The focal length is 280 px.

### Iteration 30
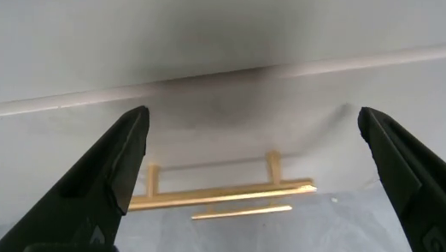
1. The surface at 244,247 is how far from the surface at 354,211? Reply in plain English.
The straight-line distance between the surface at 354,211 and the surface at 244,247 is 10.2in.
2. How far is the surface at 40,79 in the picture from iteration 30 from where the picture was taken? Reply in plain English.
The camera depth at the surface at 40,79 in the picture from iteration 30 is 6.5in.
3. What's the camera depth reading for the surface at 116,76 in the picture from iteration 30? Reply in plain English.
The camera is separated from the surface at 116,76 in the picture from iteration 30 by 6.7in.

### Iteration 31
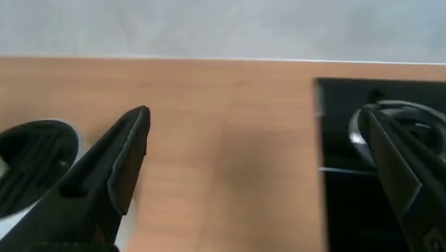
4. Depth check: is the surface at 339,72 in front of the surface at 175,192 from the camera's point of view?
no
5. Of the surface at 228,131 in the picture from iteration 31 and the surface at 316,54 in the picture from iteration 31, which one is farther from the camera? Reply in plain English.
Given the surface at 316,54 in the picture from iteration 31 and the surface at 228,131 in the picture from iteration 31, the farther one from the lens is the surface at 316,54 in the picture from iteration 31.
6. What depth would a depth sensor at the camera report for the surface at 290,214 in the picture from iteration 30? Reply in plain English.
The depth of the surface at 290,214 in the picture from iteration 30 is 24.9in.
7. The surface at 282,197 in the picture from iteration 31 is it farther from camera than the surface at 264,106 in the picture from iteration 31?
no
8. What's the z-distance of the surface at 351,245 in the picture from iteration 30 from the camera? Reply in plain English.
Measured from the camera, the surface at 351,245 in the picture from iteration 30 is 23.2in away.
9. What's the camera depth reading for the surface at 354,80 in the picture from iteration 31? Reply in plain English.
The range from the camera to the surface at 354,80 in the picture from iteration 31 is 23.8in.
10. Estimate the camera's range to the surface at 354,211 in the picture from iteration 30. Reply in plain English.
The camera is separated from the surface at 354,211 in the picture from iteration 30 by 24.1in.
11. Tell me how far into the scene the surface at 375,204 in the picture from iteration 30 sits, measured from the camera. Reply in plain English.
Seen from the camera, the surface at 375,204 in the picture from iteration 30 lies at a depth of 24.0in.
